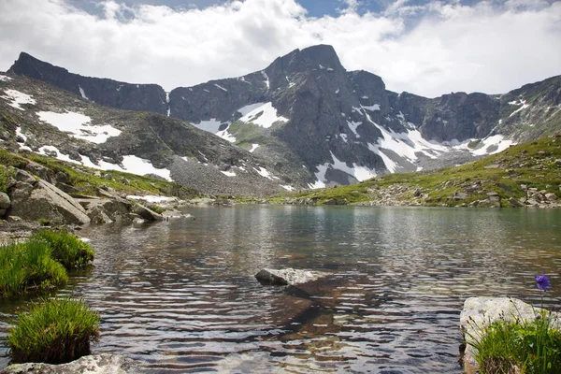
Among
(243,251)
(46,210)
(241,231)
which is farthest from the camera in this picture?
(241,231)

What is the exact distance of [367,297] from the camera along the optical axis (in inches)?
653

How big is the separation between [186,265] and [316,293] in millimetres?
11101

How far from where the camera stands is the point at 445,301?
1600 centimetres

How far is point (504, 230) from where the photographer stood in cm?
4891

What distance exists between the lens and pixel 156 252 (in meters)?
29.4

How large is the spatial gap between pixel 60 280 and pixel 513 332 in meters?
18.9

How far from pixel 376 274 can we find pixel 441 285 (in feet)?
13.1

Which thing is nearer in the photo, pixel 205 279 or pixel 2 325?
pixel 2 325

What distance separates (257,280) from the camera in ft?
65.6

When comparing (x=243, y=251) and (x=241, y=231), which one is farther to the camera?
(x=241, y=231)

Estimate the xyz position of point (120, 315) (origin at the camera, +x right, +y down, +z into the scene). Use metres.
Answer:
(-6.09, 4.88, 13.51)

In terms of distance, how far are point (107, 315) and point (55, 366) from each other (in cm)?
587

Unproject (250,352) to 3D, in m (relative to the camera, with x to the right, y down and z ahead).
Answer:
(-0.87, 4.75, 10.17)

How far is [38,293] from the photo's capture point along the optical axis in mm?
15852

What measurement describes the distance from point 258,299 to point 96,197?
5923 centimetres

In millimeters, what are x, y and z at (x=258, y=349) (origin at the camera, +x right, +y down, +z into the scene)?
(-645, 4764, 10445)

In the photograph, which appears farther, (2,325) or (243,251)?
(243,251)

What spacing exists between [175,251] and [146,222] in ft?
116

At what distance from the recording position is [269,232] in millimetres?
48969

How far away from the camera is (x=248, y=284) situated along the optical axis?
748 inches

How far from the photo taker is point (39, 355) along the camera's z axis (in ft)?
28.6

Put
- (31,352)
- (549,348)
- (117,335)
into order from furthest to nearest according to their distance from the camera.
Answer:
(117,335), (31,352), (549,348)
